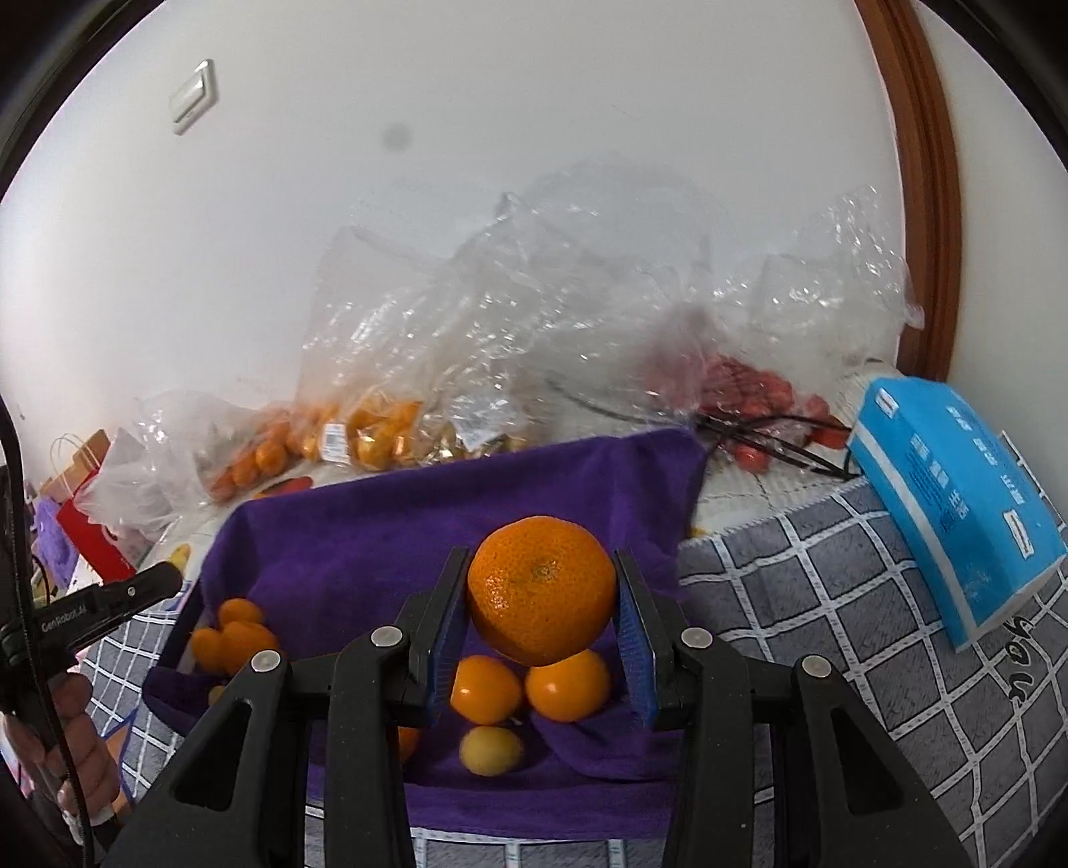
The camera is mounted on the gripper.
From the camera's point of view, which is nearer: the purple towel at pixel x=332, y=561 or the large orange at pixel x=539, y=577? large orange
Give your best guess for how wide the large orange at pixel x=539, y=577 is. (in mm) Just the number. 38
